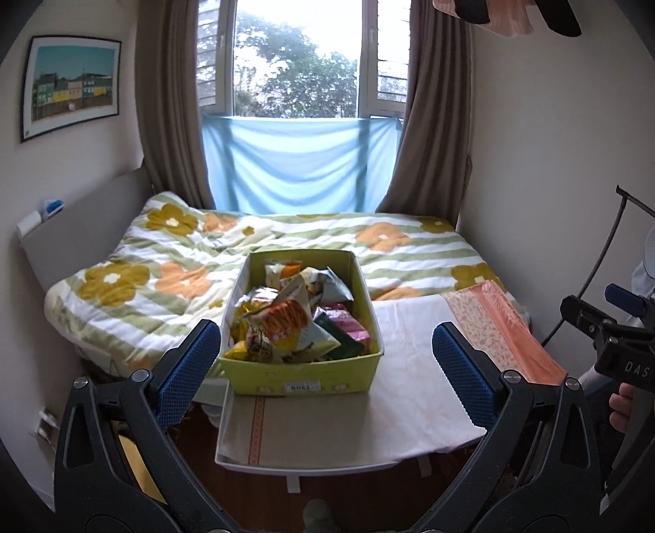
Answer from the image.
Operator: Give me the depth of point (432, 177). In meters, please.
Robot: 1.49 m
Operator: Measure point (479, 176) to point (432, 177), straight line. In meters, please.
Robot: 0.32 m
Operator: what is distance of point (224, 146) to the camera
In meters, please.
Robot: 1.49 m
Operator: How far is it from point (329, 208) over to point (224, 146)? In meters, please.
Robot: 0.85 m
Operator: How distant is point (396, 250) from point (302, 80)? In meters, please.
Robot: 1.21 m
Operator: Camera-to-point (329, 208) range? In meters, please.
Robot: 1.77 m
